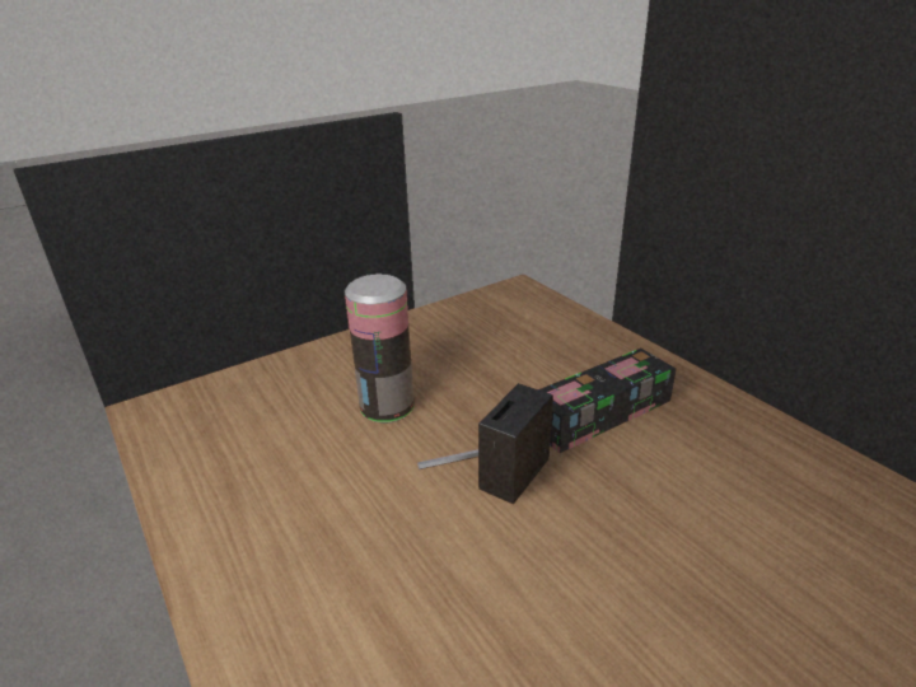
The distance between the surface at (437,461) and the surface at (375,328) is 4.9 inches.
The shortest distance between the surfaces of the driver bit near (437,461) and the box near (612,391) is 1.6 inches.
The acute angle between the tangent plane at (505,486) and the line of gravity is 0°.
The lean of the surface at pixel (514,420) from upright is 90°.
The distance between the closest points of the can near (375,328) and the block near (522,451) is 4.2 inches.
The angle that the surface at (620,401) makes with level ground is 89°.
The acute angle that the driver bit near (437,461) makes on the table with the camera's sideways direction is 16°.
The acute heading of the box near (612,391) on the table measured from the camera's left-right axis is 32°.
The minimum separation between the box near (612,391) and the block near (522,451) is 0.5 inches.
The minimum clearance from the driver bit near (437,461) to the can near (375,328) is 2.5 inches.
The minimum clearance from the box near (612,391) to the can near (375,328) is 4.4 inches.
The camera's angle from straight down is 59°.
